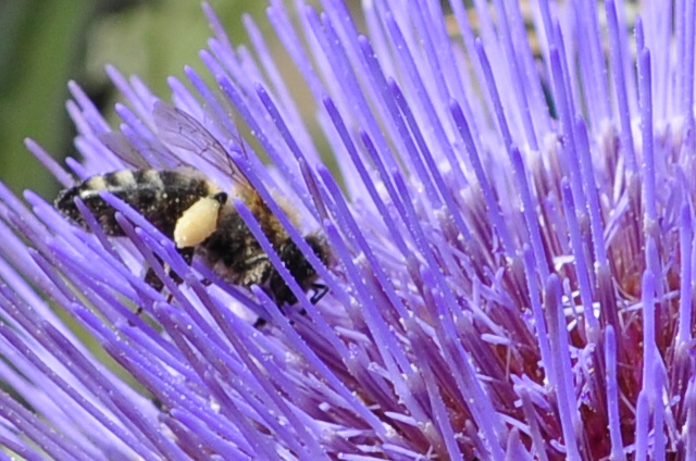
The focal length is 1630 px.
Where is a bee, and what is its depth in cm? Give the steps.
Location: (201, 215)
Edge pixels: (92, 176), (327, 289)
Apparent size = sqrt((327 - 92)^2 + (289 - 176)^2) = 261 px
Real size: about 1.2 cm
Depth = focal length * real size / apparent size = 1630 * 1.2 / 261 = 7.5 cm
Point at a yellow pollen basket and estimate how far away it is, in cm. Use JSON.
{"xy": [197, 223], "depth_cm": 7.2}
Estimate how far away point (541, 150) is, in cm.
8.0
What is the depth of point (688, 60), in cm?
7.9
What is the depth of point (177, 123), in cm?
7.4
